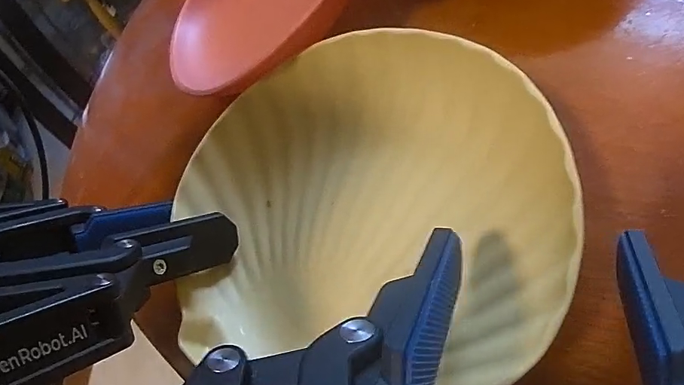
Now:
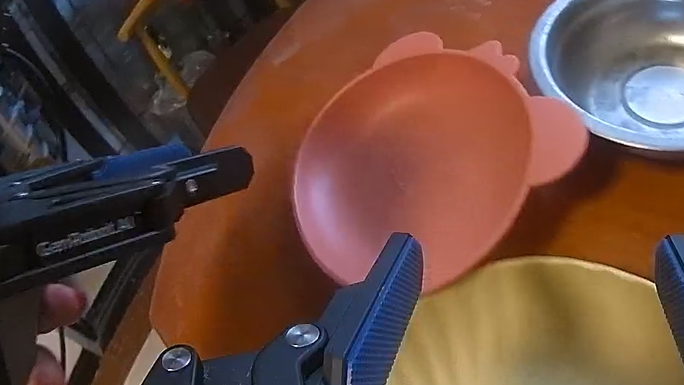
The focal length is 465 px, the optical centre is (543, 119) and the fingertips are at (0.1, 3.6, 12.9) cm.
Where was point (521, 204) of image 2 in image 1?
out of view
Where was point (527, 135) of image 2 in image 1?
out of view
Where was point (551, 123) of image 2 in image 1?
out of view
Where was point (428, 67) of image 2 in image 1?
out of view
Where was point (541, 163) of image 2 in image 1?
out of view
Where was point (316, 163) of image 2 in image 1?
[195, 13]
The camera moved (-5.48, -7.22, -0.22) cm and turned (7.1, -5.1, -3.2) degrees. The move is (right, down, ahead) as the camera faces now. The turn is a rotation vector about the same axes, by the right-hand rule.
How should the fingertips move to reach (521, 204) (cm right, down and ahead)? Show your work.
In image 1: out of view, so can't triangulate
Depth ≈ 18.2 cm
Right of the camera = (x − centre x) × depth / focal length = (521 − 543) × 18.2 / 465 = -0.9 cm
Down from the camera = (y − centre y) × depth / focal length = (204 − 119) × 18.2 / 465 = 3.3 cm
Offset = (right, down, depth) − fingertips = (-0.9, 3.3, 18.2) − (0.1, 3.6, 12.9) = (-1.0, -0.3, 5.3) cm
Between the fingers? no
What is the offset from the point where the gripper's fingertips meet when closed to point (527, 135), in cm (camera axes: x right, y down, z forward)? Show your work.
In image 1: out of view, so can't triangulate
Depth ≈ 20.8 cm
Right of the camera = (x − centre x) × depth / focal length = (527 − 543) × 20.8 / 465 = -0.7 cm
Down from the camera = (y − centre y) × depth / focal length = (135 − 119) × 20.8 / 465 = 0.7 cm
Offset = (right, down, depth) − fingertips = (-0.7, 0.7, 20.8) − (0.1, 3.6, 12.9) = (-0.8, -2.9, 7.9) cm
Between the fingers? no
